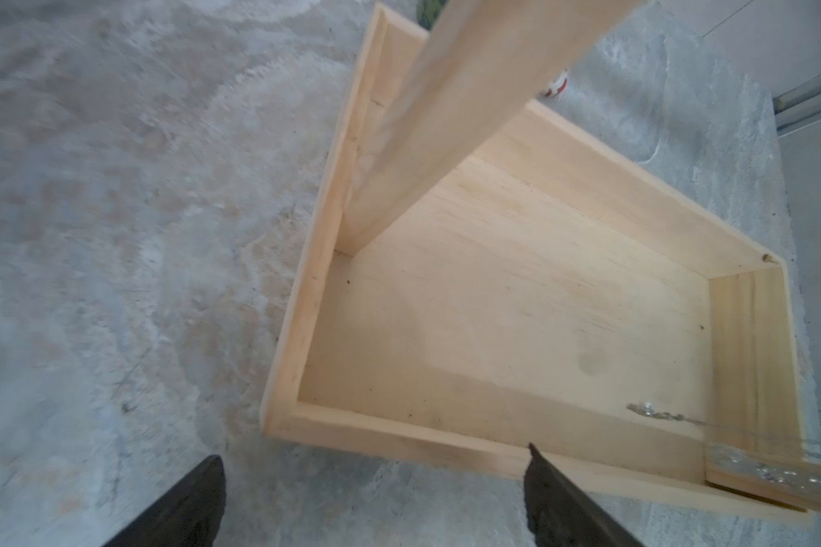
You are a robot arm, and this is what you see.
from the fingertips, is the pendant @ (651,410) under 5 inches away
No
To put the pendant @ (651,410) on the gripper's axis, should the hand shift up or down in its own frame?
Down
